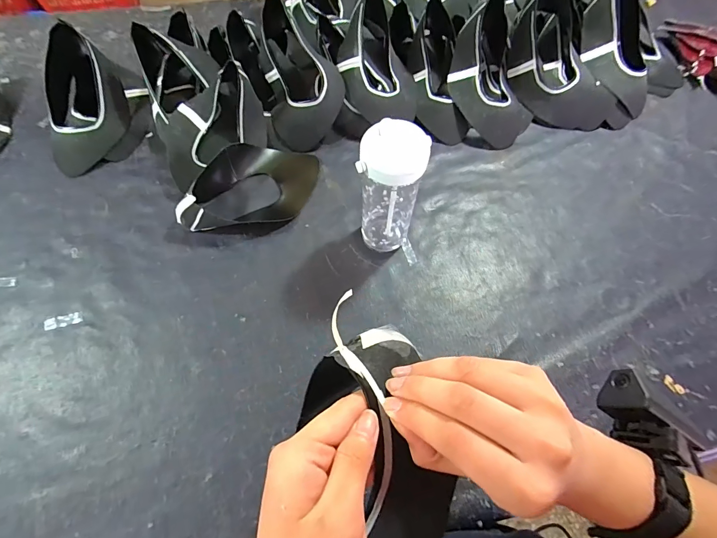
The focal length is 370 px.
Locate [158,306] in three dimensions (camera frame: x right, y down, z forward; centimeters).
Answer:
(-31.0, 5.8, 56.8)

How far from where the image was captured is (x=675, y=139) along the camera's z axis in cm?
74.1

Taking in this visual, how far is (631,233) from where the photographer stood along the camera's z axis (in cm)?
63.5

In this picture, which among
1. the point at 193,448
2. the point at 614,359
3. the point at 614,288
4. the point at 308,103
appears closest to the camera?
the point at 193,448

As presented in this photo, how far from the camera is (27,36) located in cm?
86.2

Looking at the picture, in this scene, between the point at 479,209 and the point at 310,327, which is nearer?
the point at 310,327

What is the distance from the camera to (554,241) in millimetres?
631

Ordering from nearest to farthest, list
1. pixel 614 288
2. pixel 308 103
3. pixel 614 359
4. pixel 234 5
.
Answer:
pixel 614 359 < pixel 614 288 < pixel 308 103 < pixel 234 5

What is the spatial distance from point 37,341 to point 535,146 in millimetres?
928

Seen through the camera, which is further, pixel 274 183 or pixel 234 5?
pixel 234 5

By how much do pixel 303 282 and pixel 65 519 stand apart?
0.413 metres

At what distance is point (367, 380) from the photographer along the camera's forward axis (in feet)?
0.698

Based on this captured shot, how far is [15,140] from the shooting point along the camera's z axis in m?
0.710

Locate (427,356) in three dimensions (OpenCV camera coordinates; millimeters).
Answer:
(104, 132, 551)

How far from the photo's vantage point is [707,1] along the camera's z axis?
1.190 meters

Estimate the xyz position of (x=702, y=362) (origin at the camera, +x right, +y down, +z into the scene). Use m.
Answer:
(0.501, 0.136, 0.534)

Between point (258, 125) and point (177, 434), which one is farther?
point (258, 125)

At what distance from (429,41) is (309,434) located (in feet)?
2.830

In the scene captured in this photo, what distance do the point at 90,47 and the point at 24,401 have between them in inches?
24.46

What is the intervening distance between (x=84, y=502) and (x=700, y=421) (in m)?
0.802

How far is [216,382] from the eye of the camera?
0.518m

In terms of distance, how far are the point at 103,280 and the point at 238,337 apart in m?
0.249

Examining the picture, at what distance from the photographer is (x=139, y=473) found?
1.530 ft
